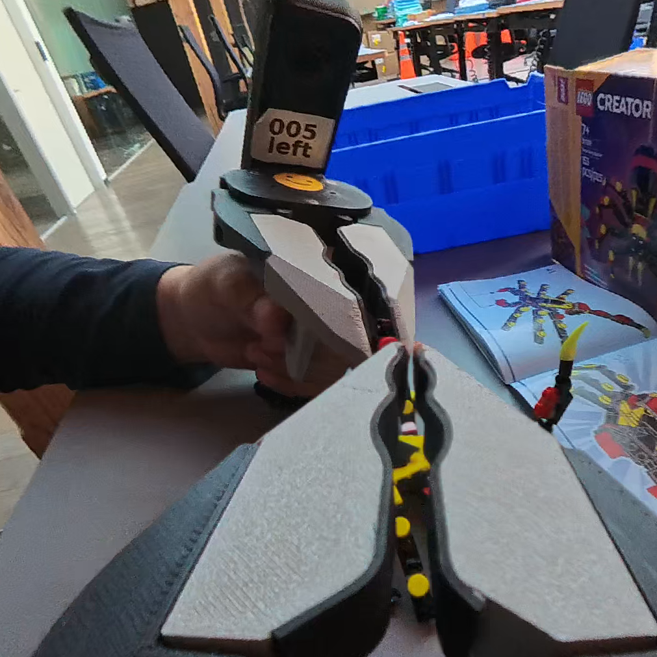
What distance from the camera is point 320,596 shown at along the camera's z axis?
6.5 cm

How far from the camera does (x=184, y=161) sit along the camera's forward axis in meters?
1.14

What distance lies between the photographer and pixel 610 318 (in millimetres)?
304

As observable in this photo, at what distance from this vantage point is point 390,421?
10.8 cm

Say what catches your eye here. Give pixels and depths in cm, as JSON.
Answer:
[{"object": "blue bin", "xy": [437, 173], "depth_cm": 44.6}]

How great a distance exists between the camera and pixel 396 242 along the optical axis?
25.1 cm

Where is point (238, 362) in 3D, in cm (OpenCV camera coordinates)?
(-4.8, 2.5, 32.8)

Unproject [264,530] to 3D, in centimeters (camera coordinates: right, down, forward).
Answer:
(-0.9, 3.1, 7.8)

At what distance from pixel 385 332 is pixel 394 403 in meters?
0.09

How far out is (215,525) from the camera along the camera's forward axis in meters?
0.08

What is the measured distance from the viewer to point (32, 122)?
188.99 inches

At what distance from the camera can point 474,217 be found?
0.47 meters
